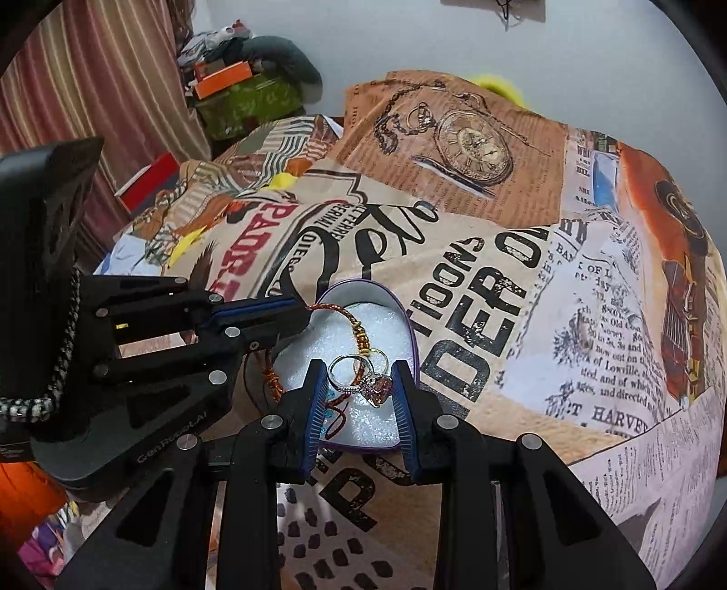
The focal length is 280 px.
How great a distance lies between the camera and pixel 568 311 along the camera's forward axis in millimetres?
162

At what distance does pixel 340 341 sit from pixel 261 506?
12.2cm

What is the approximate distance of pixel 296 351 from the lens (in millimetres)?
169

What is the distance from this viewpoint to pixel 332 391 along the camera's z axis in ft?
0.487

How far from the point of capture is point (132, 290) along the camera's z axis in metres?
0.113

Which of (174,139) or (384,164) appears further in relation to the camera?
(174,139)

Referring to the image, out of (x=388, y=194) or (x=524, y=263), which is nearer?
(x=524, y=263)

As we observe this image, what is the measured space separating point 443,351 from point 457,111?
386 millimetres

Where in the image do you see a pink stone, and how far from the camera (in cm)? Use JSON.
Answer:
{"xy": [378, 389], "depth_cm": 13.8}

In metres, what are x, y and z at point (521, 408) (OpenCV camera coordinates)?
(0.100, 0.065, 0.137)

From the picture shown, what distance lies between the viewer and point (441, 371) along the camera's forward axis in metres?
0.164

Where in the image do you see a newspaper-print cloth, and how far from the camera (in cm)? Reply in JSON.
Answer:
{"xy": [523, 295], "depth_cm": 17.6}

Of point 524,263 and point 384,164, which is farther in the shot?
point 384,164

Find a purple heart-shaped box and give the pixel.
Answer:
[411,327]

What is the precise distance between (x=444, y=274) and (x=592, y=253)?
15.4cm

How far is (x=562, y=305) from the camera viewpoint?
0.543 ft

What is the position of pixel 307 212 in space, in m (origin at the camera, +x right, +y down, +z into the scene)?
(-0.043, -0.080, 0.247)

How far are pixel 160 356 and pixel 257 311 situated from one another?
0.056 metres

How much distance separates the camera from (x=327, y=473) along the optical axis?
5.59 inches

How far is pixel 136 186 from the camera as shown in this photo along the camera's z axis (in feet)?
2.508
